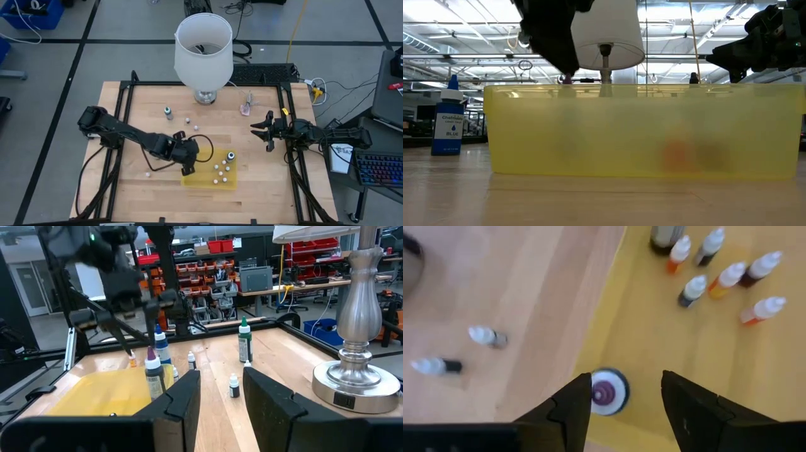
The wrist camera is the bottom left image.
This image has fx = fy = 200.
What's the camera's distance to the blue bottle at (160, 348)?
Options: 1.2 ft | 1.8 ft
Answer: 1.8 ft
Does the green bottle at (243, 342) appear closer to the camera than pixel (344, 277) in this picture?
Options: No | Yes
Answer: Yes
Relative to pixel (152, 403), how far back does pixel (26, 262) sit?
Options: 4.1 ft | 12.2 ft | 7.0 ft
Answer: 12.2 ft
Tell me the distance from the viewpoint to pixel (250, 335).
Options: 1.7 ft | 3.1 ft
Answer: 1.7 ft
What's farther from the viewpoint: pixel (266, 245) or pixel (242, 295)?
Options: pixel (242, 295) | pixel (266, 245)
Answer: pixel (266, 245)
